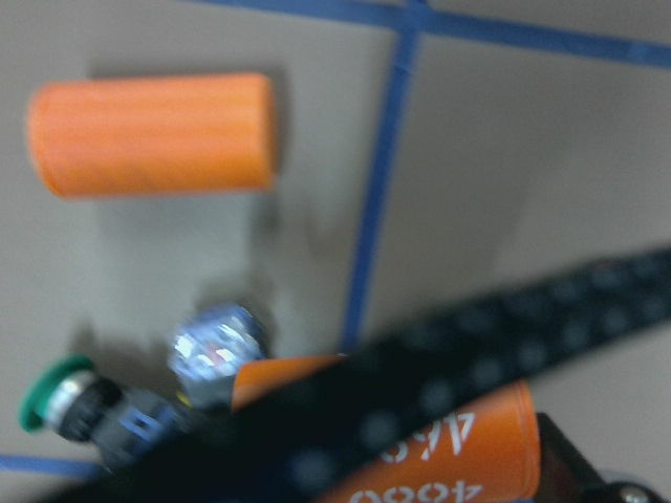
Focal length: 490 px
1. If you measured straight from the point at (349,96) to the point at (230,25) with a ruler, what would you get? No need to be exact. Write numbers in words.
Seven centimetres.
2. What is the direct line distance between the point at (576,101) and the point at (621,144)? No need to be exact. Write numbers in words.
Four centimetres.
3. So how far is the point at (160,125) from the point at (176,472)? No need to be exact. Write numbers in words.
Fourteen centimetres.
